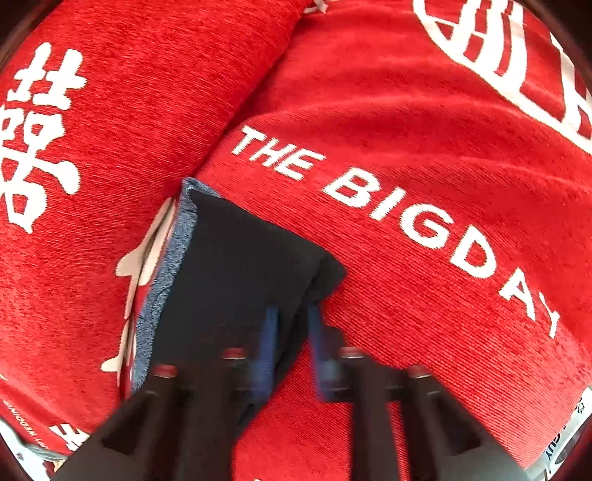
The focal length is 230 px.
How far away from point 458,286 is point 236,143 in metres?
0.240

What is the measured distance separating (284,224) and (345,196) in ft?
0.156

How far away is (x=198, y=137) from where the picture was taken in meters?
0.218

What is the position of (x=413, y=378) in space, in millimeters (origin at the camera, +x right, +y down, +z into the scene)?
(45, 46, 65)

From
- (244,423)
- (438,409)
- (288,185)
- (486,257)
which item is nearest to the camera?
(438,409)

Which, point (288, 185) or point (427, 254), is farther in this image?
point (288, 185)

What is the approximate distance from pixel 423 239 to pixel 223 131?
24.5cm

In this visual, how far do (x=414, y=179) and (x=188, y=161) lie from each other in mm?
229

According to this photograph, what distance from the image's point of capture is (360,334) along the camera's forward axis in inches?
4.57

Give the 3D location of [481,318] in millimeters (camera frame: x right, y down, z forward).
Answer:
(103, 36, 86)

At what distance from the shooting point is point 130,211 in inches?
8.04

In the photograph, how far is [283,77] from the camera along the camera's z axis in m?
0.203

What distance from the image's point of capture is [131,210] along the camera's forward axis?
0.675 ft

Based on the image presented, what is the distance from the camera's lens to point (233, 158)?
218mm

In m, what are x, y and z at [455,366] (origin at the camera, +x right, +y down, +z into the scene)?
(0.086, 0.060, 0.085)

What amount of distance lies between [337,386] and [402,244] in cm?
8.9

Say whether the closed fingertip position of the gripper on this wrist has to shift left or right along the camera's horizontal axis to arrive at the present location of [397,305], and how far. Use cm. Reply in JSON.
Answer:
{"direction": "right", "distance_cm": 5.7}

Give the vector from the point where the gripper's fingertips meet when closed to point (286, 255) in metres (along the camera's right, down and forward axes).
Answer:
(-0.004, -0.034, 0.007)

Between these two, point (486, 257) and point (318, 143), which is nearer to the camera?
point (486, 257)

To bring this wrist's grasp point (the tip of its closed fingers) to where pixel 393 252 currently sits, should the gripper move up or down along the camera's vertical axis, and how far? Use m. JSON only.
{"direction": "up", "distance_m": 0.036}

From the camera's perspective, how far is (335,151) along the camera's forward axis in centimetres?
16.6

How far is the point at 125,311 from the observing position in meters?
0.247

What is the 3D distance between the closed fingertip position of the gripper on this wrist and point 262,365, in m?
0.051

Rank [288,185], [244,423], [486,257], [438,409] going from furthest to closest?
[288,185] > [244,423] > [486,257] > [438,409]

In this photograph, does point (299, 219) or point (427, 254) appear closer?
point (427, 254)

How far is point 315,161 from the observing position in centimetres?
17.2

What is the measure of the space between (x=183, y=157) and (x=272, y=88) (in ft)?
0.427
